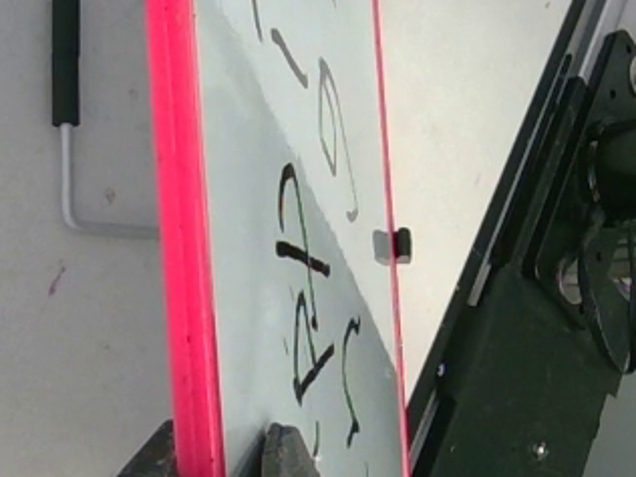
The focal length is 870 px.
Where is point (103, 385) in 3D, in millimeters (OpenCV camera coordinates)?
(-83, 57, 331)

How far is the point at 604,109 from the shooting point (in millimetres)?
582

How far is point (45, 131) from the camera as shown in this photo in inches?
12.87

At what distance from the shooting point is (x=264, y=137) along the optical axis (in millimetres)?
154

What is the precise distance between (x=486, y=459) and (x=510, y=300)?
0.092 metres

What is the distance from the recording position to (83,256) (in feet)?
1.086

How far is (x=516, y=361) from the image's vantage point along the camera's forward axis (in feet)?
1.660

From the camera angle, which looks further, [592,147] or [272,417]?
[592,147]

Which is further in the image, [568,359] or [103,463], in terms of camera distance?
[568,359]

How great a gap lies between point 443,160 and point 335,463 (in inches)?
12.18

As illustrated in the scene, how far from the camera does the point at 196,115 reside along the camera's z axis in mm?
116

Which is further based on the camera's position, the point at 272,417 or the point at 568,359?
the point at 568,359

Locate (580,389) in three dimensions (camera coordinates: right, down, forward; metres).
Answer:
(0.163, 0.095, 0.547)

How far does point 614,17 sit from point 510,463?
31.1 centimetres

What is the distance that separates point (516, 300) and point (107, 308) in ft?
0.860

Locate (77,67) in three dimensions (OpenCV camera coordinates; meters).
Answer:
(-0.092, -0.065, 0.336)

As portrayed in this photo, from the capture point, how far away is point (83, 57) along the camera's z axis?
0.341m

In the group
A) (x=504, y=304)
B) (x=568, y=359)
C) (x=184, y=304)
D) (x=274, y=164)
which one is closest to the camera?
(x=184, y=304)

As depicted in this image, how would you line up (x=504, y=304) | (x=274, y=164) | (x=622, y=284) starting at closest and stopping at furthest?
(x=274, y=164), (x=504, y=304), (x=622, y=284)

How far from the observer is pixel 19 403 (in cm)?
30.7

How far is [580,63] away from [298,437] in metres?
0.500

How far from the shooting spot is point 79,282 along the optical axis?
1.079 ft

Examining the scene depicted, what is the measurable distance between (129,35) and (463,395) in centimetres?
25.6
